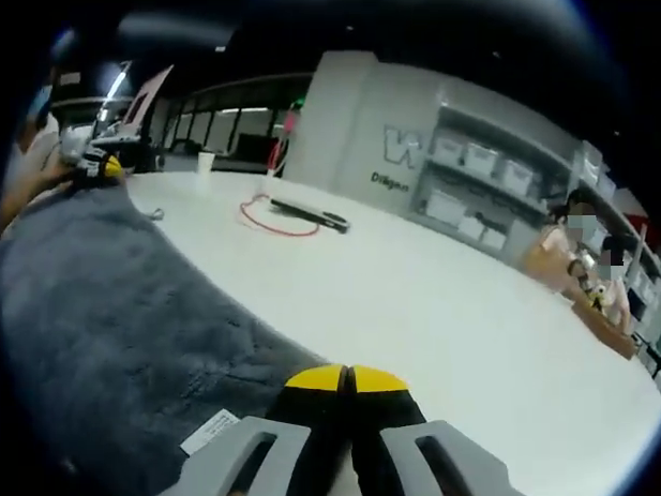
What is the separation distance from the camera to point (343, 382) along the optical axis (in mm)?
89

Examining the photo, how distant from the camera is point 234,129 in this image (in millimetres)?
3200

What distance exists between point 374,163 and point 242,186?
1.907 metres

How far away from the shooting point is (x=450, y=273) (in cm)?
37.5

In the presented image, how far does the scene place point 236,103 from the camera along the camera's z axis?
308.0 cm

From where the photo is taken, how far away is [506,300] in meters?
0.328

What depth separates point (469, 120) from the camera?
1448 millimetres

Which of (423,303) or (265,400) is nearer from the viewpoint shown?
(265,400)

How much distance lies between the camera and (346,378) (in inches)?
3.76

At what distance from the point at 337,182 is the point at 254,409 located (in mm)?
2474

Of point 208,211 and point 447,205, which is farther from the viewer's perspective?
point 447,205

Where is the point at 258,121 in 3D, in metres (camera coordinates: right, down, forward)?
(-1.139, -2.001, 3.051)

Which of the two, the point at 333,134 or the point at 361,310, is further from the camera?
the point at 333,134

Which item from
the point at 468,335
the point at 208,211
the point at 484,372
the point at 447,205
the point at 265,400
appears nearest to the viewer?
the point at 265,400

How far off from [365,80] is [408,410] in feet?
9.211

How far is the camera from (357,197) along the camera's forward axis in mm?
2407

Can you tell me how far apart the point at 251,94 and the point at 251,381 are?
4097mm

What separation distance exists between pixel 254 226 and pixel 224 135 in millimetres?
3939

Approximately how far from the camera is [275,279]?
0.674 feet

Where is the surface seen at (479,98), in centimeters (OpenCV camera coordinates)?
(156.5, -166.4, 164.8)

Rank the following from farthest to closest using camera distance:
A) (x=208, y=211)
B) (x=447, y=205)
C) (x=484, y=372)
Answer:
1. (x=447, y=205)
2. (x=208, y=211)
3. (x=484, y=372)

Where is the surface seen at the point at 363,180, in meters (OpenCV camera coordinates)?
(0.350, -0.725, 2.337)

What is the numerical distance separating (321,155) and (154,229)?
238.2 cm
